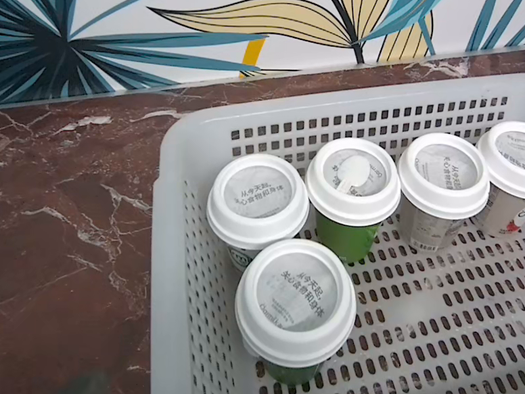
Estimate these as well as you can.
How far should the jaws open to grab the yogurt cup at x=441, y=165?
approx. 6.2 cm
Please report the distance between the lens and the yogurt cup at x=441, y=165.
approx. 36.5 cm
